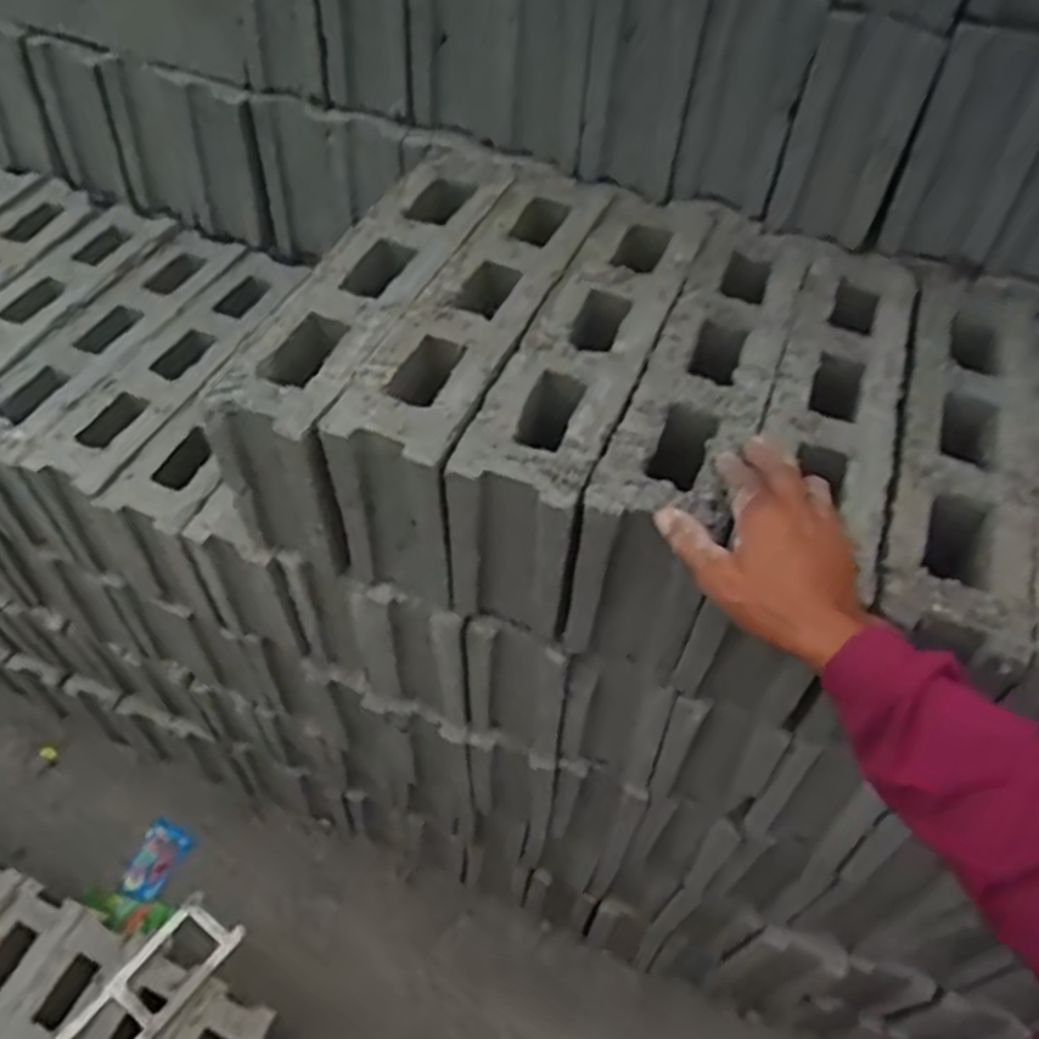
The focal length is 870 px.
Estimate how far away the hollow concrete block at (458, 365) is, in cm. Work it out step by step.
Edges: (528, 178), (366, 582)
Real size ≈ 39.5 cm
Size in the image = √((528 − 366)² + (582 − 178)²) = 435 px
Depth = focal length × real size / size in the image = 870 × 39.5 / 435 = 79.0 cm
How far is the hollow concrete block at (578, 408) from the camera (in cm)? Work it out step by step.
Edges: (634, 200), (476, 614)
Real size ≈ 39.1 cm
Size in the image = √((634 − 476)² + (614 − 200)²) = 443 px
Depth = focal length × real size / size in the image = 870 × 39.1 / 443 = 76.8 cm
